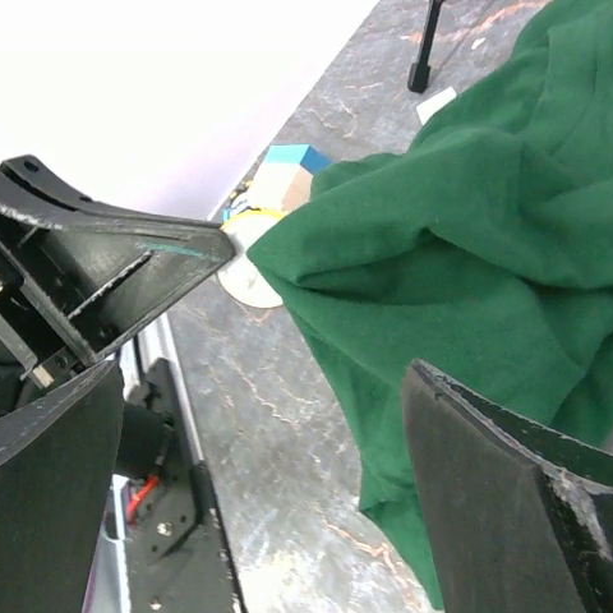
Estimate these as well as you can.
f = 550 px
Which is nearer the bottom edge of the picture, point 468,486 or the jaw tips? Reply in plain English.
Point 468,486 is nearer the bottom of the picture than the jaw tips.
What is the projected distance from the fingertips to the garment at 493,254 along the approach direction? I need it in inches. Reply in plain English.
Still 2.9 inches.
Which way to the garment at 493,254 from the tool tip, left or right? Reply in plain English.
Pretty sure it's right.
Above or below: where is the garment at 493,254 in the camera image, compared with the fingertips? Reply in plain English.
In the camera image, the garment at 493,254 is above the fingertips.
